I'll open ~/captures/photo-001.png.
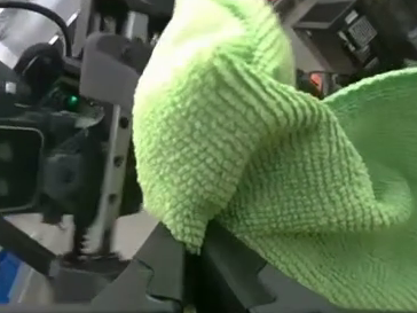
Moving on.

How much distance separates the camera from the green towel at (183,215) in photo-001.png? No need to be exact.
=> 89 mm.
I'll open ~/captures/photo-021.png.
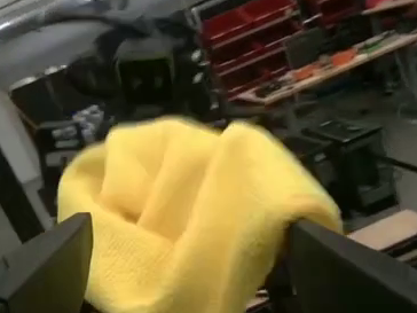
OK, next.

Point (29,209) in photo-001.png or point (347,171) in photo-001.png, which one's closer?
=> Point (347,171) in photo-001.png.
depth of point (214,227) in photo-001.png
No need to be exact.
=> 96 mm.
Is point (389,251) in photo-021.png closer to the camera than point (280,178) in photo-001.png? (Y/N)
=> N.
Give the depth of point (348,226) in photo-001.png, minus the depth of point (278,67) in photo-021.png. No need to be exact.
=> -4456 mm.
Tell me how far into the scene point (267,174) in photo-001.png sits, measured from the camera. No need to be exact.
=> 100 mm.
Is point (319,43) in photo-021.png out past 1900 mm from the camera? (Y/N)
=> Y.
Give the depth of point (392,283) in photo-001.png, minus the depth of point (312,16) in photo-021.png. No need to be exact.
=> -4459 mm.
